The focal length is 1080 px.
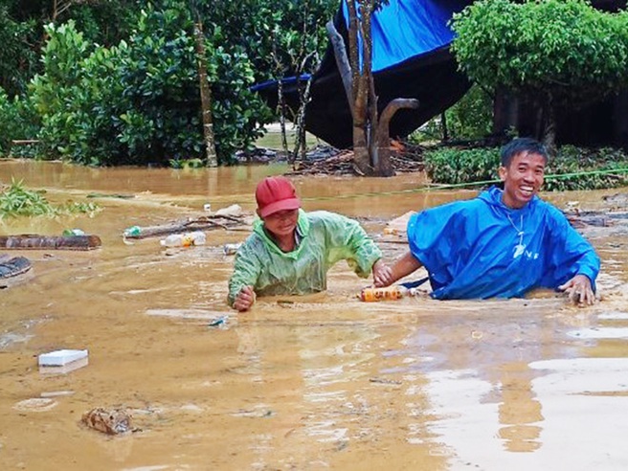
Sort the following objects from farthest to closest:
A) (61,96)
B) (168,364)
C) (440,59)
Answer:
(61,96), (440,59), (168,364)

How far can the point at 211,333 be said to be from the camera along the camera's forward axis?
5.17 m

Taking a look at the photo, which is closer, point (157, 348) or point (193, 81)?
point (157, 348)

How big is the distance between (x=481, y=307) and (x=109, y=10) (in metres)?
26.6

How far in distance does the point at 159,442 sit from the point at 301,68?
15687 mm

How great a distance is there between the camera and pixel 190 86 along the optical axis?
1923cm

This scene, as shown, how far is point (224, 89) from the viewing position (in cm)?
1930

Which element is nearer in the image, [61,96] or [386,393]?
[386,393]

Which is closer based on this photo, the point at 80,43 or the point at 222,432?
the point at 222,432

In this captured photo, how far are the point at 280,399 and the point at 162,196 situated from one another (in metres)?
9.83

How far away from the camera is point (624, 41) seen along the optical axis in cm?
1355

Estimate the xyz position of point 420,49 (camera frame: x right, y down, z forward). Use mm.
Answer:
(1708, -2979, 17238)

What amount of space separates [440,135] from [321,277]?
669 inches

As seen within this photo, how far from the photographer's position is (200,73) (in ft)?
60.3

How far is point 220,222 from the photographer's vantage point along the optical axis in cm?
988

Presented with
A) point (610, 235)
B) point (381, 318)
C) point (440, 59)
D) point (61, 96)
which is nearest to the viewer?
point (381, 318)

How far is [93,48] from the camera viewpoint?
88.0ft

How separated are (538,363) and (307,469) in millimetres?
1452

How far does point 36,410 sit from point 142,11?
56.3 ft

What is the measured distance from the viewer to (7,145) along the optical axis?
80.3 feet

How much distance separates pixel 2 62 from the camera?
28118 millimetres

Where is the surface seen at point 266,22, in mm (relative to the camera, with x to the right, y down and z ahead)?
(-849, -3816, 19273)

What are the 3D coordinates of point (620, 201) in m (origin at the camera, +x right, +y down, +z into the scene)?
(3.28, -0.36, 11.53)
